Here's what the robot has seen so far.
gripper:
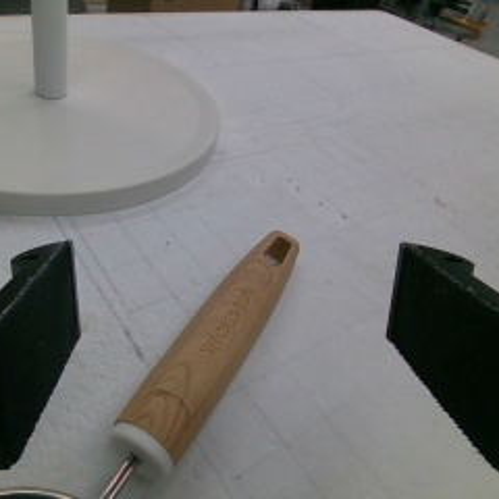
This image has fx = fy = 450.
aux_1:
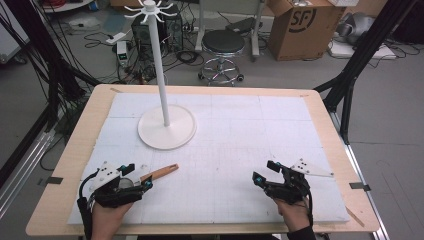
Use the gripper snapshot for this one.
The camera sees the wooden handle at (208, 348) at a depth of 0.150 m.
